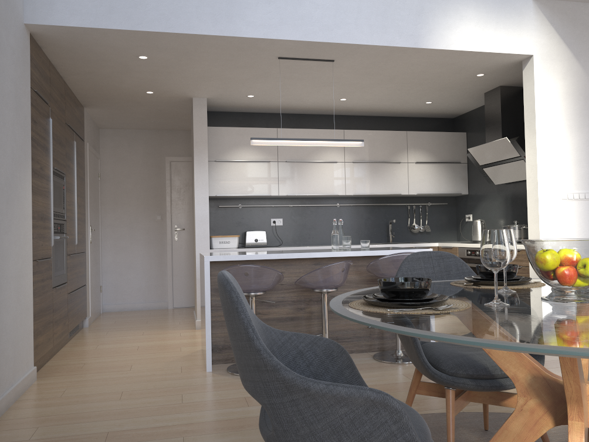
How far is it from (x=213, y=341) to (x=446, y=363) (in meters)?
2.34

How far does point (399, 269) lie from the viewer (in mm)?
2517

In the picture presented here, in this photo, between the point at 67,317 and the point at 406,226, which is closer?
the point at 67,317

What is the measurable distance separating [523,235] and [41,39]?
4.72 metres

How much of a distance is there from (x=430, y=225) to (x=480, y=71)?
2412mm

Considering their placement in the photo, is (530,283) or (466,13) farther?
(466,13)

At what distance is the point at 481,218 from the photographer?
6364 millimetres

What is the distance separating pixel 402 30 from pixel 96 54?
250 cm

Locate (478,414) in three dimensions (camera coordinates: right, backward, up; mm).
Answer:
(984, -2776, -1032)

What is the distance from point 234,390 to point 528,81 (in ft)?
11.7

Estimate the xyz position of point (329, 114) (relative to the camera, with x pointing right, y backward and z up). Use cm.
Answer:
(44, -657, 135)

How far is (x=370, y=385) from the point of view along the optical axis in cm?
338

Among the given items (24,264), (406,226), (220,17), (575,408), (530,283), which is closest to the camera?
(575,408)

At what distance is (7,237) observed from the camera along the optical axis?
10.5ft

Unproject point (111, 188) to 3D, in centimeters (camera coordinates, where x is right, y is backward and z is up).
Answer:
(-251, -714, 44)

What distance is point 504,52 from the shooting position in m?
4.44

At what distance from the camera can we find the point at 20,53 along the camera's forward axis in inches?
139

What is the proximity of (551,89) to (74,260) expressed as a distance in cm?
476

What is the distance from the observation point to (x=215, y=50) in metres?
4.23

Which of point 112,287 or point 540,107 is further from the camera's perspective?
point 112,287

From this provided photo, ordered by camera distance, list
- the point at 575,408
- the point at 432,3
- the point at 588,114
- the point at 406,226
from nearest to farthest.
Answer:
the point at 575,408 → the point at 432,3 → the point at 588,114 → the point at 406,226

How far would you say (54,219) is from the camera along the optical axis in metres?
4.41

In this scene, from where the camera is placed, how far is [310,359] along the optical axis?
1759 millimetres
